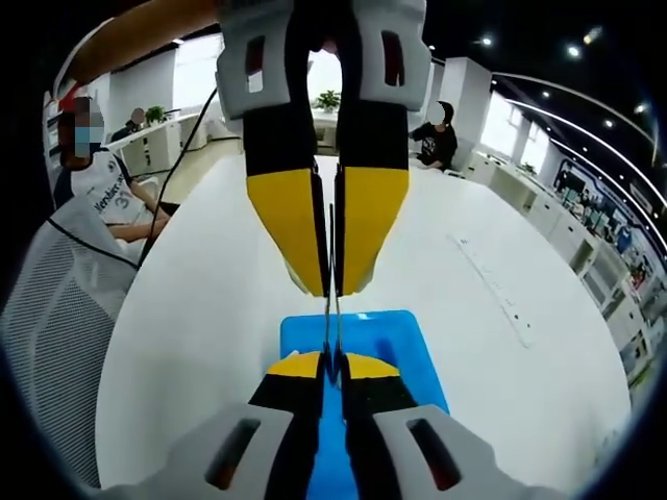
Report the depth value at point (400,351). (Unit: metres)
about 0.198 metres
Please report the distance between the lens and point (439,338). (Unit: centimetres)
about 23.5 centimetres
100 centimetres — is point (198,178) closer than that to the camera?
nope
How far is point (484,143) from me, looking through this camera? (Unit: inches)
about 135.0 inches
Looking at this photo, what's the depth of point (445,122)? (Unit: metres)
about 1.534 metres
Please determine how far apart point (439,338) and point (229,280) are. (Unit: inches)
about 10.7 inches
